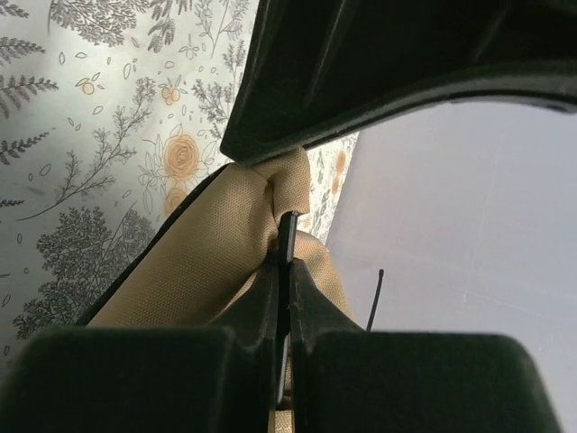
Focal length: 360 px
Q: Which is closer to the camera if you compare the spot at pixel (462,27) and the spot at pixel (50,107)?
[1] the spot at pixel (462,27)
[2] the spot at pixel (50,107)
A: 1
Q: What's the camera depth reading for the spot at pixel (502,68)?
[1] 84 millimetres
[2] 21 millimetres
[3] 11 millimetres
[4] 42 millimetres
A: 1
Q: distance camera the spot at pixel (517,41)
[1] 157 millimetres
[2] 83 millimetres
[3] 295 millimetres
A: 2
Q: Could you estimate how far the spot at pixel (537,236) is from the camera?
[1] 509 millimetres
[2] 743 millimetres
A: 1
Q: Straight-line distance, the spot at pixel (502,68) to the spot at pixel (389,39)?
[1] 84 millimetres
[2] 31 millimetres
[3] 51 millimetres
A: 2
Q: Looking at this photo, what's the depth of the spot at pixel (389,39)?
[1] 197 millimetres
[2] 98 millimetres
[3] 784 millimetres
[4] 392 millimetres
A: 2
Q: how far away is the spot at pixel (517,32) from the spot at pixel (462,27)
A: 13 millimetres
